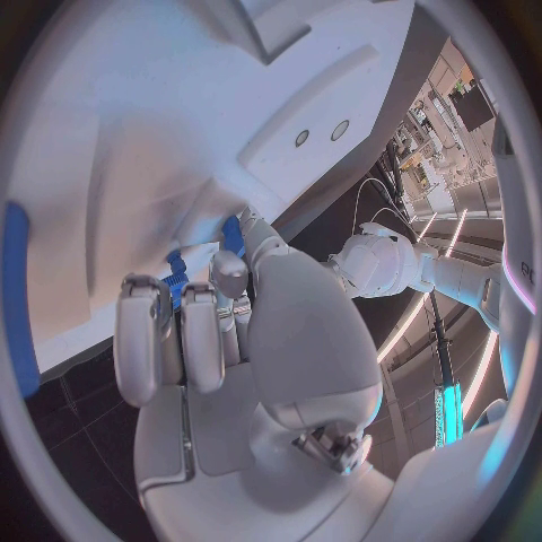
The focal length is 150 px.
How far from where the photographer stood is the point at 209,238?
133 millimetres

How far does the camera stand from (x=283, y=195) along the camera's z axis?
0.542ft

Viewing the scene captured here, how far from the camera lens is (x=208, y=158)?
70 millimetres

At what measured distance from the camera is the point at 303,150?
10.8 cm

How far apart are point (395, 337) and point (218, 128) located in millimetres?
2788

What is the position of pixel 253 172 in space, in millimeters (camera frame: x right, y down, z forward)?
(-9, -54, 96)

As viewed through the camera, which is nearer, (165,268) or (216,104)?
(216,104)

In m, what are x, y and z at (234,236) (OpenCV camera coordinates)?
(-0.026, -0.022, 0.123)

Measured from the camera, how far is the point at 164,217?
8.1 centimetres

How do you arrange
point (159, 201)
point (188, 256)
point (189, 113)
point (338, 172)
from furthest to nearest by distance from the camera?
point (338, 172) > point (188, 256) > point (159, 201) > point (189, 113)

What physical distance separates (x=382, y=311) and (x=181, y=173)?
56.75 inches

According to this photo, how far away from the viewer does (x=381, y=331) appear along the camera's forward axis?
1051 millimetres

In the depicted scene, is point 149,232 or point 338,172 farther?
point 338,172

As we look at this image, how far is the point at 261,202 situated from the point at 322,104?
9.5 centimetres

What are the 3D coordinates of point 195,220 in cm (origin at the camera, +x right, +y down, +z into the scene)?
(-5.0, -2.8, 10.0)

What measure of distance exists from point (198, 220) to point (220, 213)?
0.021 meters

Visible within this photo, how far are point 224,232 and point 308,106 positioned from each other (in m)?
0.102

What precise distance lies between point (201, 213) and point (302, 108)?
3.29 inches

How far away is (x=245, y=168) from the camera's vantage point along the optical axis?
9.3cm

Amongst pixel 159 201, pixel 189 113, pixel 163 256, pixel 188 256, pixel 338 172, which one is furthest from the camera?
pixel 338 172

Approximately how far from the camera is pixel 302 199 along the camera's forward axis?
24.5cm

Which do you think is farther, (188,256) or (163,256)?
(188,256)

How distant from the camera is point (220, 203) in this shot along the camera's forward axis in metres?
0.106
